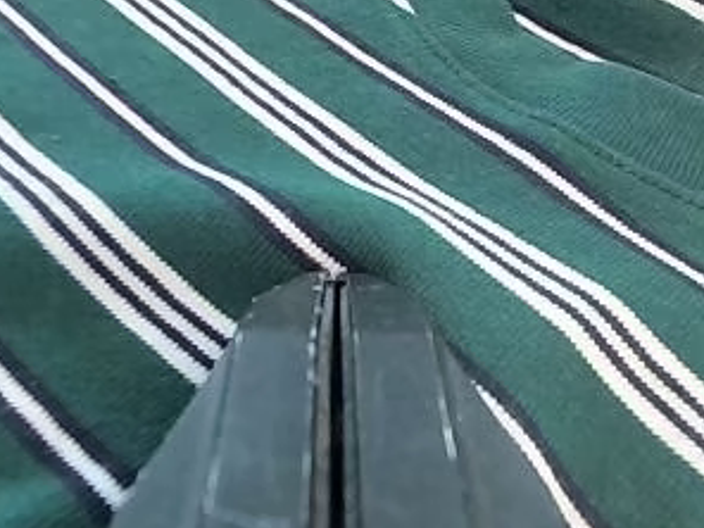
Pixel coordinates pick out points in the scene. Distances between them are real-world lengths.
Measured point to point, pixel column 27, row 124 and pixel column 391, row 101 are 64 millimeters apart.
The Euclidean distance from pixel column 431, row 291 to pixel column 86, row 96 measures 71 millimeters.
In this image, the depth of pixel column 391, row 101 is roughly 136 millimeters.
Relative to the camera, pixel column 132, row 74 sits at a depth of 130 millimeters.
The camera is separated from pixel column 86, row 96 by 125 millimeters.
